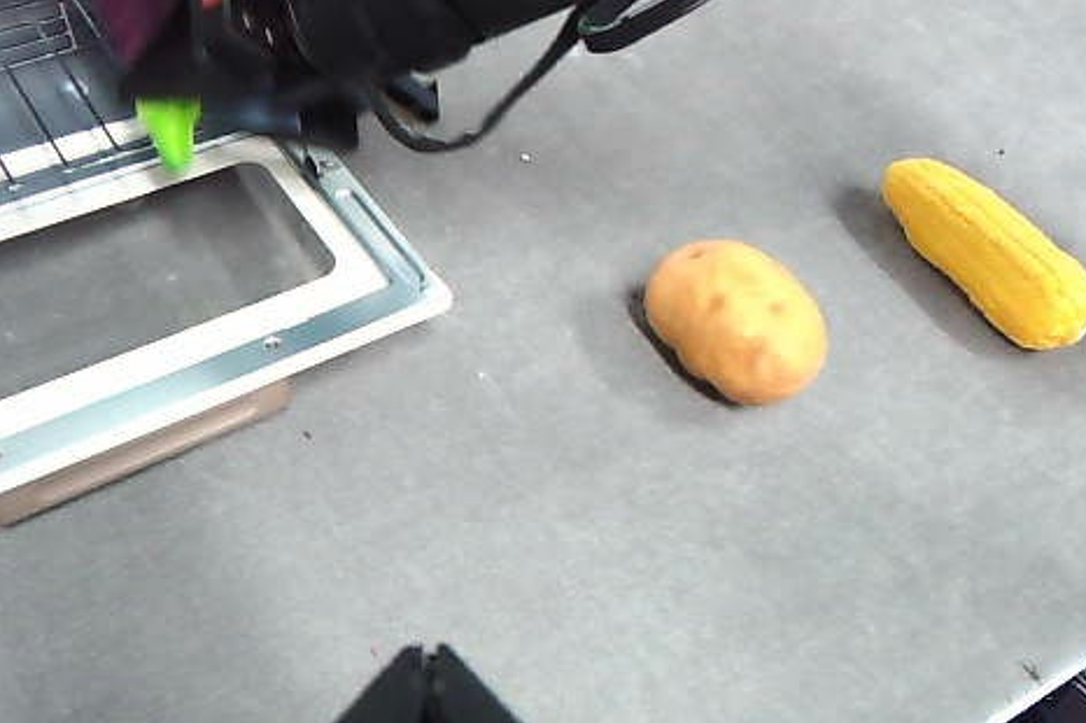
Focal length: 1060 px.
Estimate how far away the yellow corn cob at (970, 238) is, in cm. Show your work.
Real size ≈ 13.5 cm
Edges: (888, 168), (1084, 335)
Size in the image = sqrt((1084 - 888)^2 + (335 - 168)^2) = 257 px
Distance from the camera = focal length * real size / size in the image = 1060 * 13.5 / 257 = 55.7 cm
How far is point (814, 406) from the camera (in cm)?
52.0
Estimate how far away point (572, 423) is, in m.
0.50
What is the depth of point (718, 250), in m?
0.50
